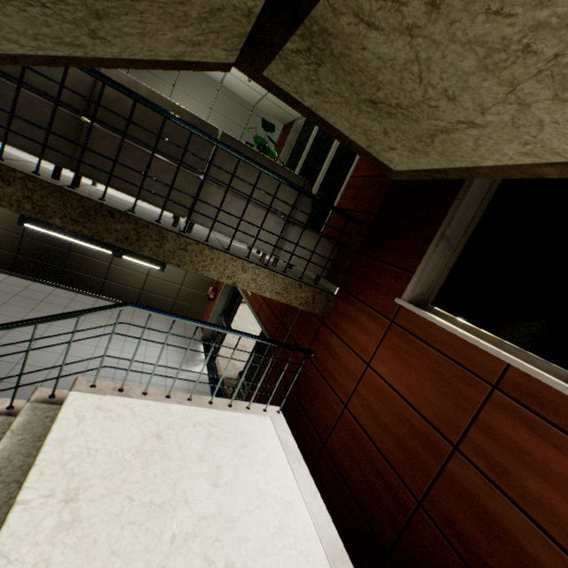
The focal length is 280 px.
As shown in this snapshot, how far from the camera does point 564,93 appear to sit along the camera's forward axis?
4.32 feet

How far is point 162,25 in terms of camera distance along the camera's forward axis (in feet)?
5.50

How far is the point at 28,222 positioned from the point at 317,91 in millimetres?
8201

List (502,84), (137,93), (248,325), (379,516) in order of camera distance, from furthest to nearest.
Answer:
(248,325), (137,93), (379,516), (502,84)

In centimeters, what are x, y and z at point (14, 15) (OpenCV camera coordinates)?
(-140, -139, 148)

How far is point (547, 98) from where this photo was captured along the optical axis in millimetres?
1386

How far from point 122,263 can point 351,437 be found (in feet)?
25.7

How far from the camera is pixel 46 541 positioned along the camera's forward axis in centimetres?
165

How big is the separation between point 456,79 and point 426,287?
1662mm

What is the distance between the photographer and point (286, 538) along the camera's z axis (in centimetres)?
228

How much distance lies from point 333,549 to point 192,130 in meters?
3.89

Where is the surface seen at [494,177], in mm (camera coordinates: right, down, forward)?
(1709, -867, 2303)

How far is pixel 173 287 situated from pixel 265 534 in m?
7.63

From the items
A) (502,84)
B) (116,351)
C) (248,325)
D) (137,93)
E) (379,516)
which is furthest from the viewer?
(248,325)

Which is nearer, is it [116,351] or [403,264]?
[403,264]

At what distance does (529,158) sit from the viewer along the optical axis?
6.17 feet

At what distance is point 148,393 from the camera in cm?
310

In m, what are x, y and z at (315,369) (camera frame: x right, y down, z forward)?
(0.39, 1.06, 3.53)

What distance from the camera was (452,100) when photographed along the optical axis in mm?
1689

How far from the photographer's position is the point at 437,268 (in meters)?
2.64

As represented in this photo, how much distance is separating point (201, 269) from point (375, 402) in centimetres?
211
